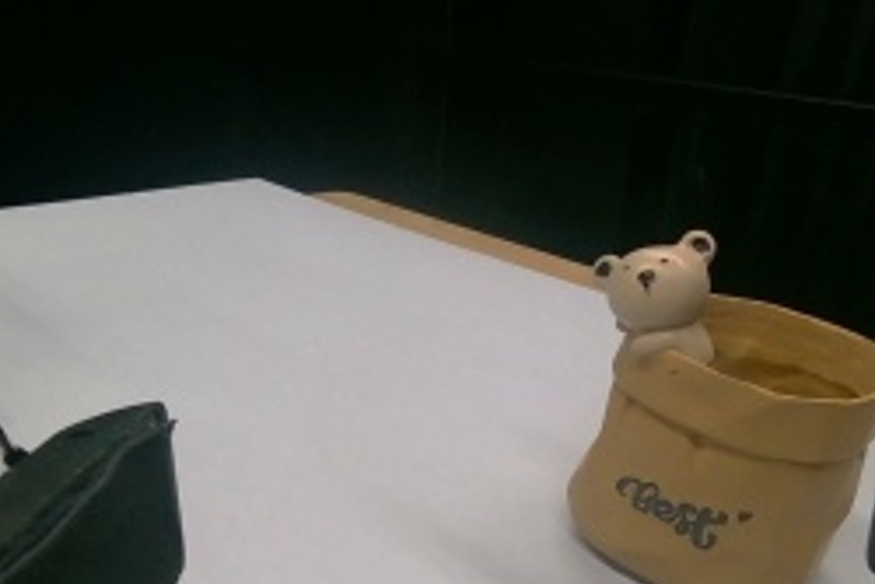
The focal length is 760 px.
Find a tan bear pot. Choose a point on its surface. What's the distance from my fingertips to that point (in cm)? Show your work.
Where the fingertips would meet: pixel (514, 425), depth ≈ 11.2 cm
Tan bear pot: pixel (719, 470), depth ≈ 21.0 cm
Ahead = object depth - fingertip depth = 21.0 - 11.2 = 9.8 cm
Right of the fingertips ≈ 6.4 cm
Down from the fingertips ≈ 1.8 cm
Distance = sqrt(ahead^2 + right^2 + down^2) = sqrt(9.8^2 + 6.4^2 + 1.8^2) = 11.8 cm
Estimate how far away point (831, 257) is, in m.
1.94
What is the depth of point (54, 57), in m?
1.10
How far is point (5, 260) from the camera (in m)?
0.47
